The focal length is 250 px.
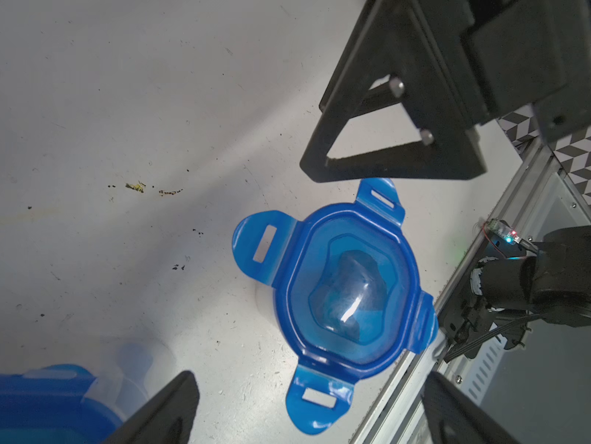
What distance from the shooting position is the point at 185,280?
23.3 cm

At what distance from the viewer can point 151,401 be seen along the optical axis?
0.233 ft

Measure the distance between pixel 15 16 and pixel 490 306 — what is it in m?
0.575

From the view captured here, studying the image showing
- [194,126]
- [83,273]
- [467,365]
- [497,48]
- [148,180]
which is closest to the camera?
[497,48]

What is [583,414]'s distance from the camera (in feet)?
1.205

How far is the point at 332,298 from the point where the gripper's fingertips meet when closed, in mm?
46

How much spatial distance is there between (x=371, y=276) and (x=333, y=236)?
1.22 inches

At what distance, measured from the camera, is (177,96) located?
10.43 inches

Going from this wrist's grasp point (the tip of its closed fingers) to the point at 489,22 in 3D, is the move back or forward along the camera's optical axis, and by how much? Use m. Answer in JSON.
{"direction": "back", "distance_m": 0.023}

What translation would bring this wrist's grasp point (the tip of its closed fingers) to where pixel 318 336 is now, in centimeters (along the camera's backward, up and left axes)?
(-3.2, 0.1, -1.1)

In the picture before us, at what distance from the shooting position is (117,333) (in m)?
0.208

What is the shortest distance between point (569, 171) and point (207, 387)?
0.649 metres

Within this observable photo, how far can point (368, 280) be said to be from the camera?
0.138 metres

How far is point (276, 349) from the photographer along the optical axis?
0.810ft

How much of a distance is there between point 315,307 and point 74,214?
22.4cm

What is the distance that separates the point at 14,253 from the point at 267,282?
0.223 m

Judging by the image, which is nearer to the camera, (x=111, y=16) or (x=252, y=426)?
(x=252, y=426)

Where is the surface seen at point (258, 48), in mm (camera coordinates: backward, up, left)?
(-307, 191, 43)

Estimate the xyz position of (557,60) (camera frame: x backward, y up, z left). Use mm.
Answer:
(-69, 41, -71)

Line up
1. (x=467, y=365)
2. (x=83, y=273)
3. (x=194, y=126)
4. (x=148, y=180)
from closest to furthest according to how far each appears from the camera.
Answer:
(x=83, y=273)
(x=148, y=180)
(x=194, y=126)
(x=467, y=365)

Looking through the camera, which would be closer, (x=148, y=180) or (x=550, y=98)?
(x=550, y=98)

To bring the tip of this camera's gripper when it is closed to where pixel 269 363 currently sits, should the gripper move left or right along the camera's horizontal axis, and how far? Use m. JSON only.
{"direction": "left", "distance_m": 0.027}

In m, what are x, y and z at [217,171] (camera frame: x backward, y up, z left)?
(-0.263, 0.047, 0.080)

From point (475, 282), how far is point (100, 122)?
0.459 m

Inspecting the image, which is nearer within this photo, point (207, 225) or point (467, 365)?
point (207, 225)

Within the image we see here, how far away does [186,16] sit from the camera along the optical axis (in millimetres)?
285

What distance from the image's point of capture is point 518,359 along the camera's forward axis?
34.5 cm
